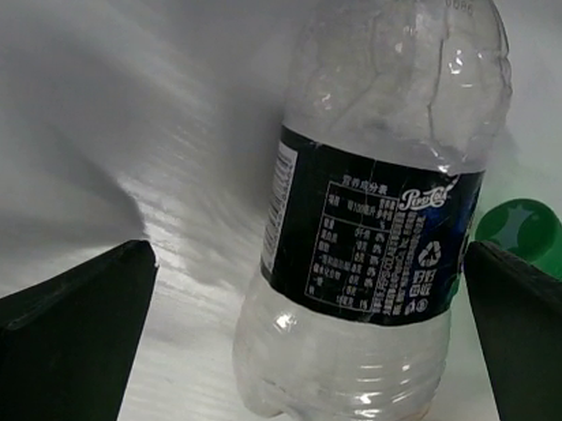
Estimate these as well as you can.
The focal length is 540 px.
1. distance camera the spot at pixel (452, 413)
28.1 cm.
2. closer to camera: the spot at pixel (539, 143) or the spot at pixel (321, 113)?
The spot at pixel (321, 113).
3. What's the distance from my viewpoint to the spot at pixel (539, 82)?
19.0 cm.
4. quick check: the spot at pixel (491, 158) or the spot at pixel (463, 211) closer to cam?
The spot at pixel (463, 211).
